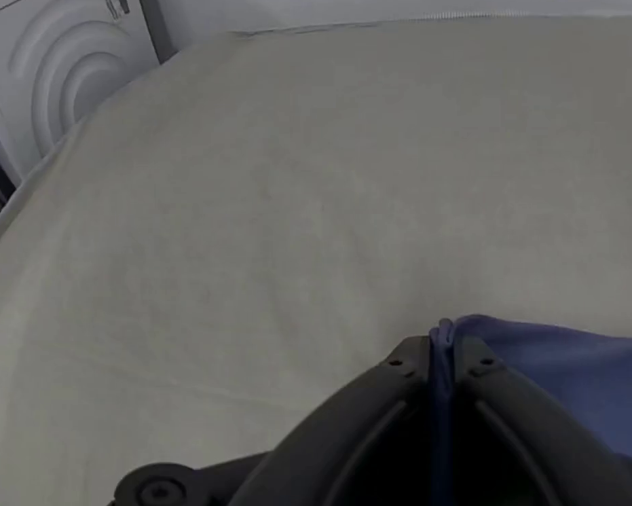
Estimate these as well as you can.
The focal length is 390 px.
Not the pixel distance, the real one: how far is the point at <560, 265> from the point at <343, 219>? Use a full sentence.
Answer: The vector from the point at <560, 265> to the point at <343, 219> has a length of 17.3 cm.
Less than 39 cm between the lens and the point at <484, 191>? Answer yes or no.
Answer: yes
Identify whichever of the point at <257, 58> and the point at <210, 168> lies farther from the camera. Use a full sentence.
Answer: Of the two, the point at <257, 58> and the point at <210, 168>, the farther is the point at <257, 58>.
